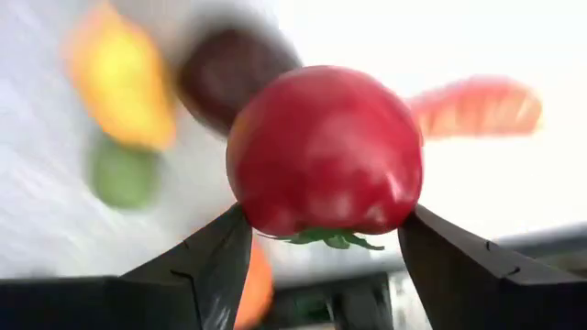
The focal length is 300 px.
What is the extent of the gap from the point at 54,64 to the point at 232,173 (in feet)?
0.61

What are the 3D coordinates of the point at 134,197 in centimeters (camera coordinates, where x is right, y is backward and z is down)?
(-11.8, -21.6, 2.2)

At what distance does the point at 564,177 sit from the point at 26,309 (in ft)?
1.15

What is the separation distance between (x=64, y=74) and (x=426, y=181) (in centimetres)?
28.8

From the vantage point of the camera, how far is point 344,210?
8.4 cm

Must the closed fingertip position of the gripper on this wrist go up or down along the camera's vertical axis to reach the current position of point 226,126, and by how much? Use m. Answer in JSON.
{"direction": "up", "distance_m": 0.043}

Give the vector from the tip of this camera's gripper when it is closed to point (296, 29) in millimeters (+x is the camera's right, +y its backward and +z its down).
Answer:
(-10, -83, -106)

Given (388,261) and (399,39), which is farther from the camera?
(388,261)

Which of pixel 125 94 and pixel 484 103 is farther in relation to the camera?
pixel 484 103

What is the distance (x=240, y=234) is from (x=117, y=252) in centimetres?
27.0

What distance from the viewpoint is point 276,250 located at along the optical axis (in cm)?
30.0

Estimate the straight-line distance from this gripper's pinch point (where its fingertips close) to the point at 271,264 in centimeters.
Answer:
22.1

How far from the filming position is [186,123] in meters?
0.22

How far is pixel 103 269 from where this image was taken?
309 mm

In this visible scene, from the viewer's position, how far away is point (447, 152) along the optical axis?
0.24 m

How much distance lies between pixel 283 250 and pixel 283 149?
23.2 centimetres

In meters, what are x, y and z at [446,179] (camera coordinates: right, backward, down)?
(0.130, -0.259, 0.011)

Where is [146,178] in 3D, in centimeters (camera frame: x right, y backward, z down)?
(-10.6, -21.2, 0.8)

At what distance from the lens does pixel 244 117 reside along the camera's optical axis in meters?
0.10

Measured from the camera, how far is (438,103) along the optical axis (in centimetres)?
21.2

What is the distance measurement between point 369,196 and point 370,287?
24.3 cm

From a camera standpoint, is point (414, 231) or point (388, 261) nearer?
point (414, 231)

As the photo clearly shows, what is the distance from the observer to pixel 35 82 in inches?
8.06

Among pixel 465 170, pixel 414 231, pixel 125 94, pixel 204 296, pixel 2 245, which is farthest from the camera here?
pixel 2 245

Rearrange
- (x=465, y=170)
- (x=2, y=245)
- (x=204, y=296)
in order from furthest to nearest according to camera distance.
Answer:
(x=2, y=245) → (x=465, y=170) → (x=204, y=296)

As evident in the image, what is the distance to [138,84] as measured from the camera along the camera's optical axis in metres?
0.17

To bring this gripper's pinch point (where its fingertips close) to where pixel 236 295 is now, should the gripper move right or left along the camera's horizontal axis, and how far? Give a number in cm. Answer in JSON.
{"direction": "left", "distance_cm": 2.8}
